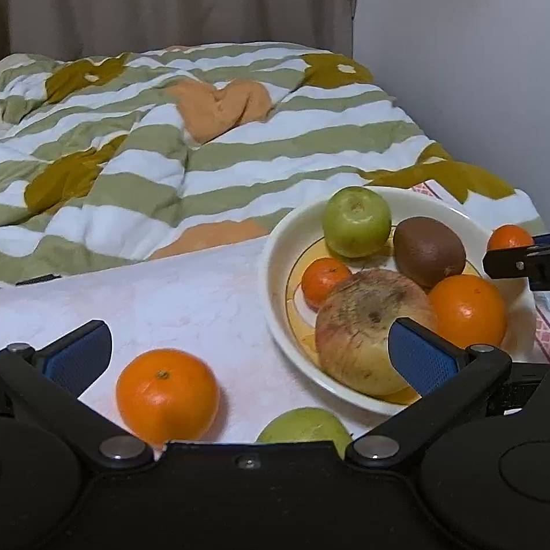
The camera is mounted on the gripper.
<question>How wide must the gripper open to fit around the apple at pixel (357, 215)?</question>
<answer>0.050 m.</answer>
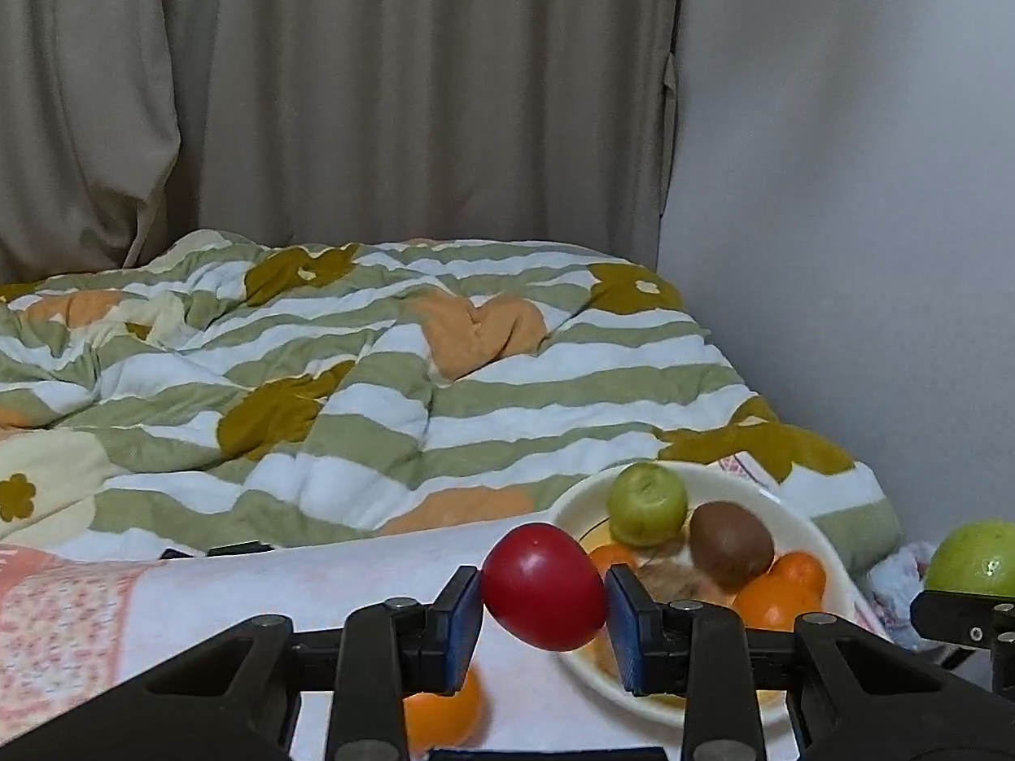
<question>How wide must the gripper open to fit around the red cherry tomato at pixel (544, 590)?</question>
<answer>0.033 m.</answer>
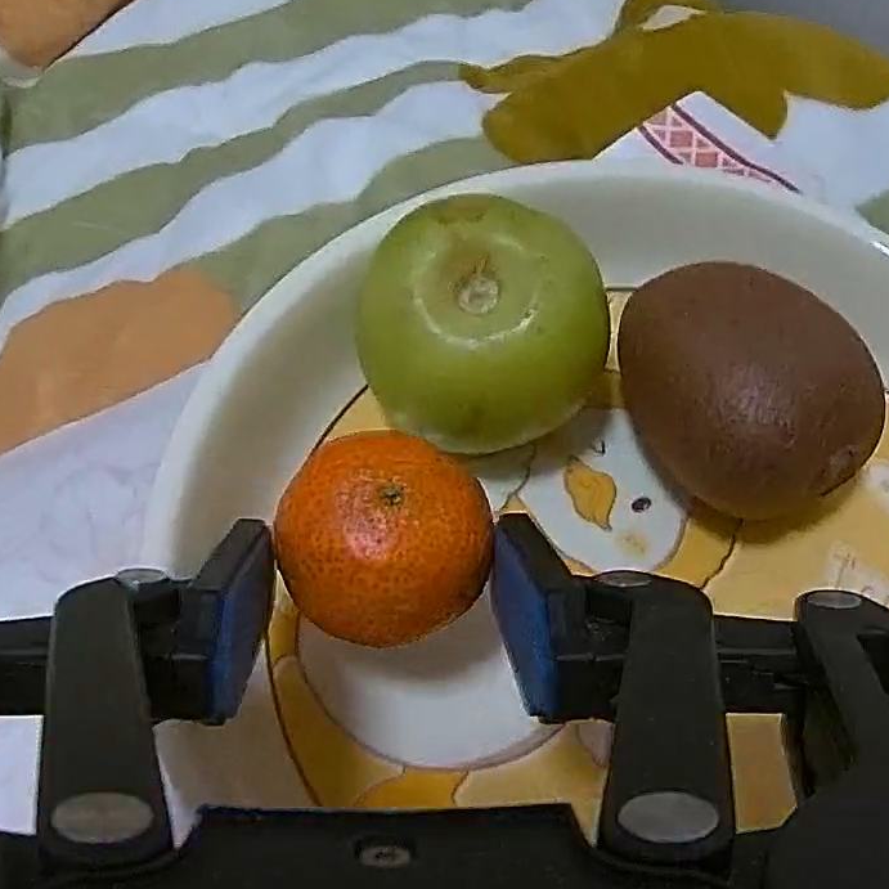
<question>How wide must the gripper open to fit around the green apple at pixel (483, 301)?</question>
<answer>0.050 m.</answer>
